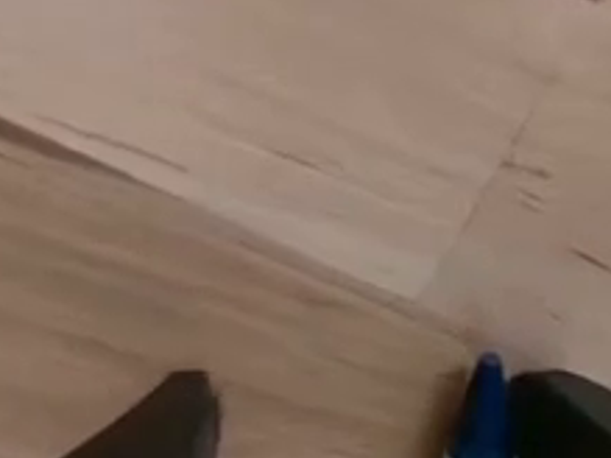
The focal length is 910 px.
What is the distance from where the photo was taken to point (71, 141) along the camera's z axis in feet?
0.312

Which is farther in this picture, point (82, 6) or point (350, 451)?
point (350, 451)

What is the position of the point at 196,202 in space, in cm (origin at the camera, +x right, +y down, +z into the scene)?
(-1.2, -0.3, 9.7)

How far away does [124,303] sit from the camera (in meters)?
0.103

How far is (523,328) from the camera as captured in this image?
102 mm

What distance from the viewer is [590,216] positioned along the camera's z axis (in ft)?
0.317

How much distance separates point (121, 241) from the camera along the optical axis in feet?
0.326

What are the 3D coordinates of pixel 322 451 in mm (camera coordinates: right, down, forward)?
(2, 27, 110)

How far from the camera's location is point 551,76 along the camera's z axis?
91 millimetres

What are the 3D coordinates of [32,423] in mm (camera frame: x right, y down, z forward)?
(-33, 24, 110)

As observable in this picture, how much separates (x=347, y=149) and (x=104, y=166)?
0.026m

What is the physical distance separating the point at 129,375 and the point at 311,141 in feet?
0.118

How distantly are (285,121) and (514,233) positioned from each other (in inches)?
1.08

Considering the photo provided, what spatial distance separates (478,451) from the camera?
10.4cm

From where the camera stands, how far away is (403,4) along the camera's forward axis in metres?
0.088

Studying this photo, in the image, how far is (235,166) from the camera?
0.095m

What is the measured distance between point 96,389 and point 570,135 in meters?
0.061

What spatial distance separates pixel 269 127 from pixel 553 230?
0.106 feet
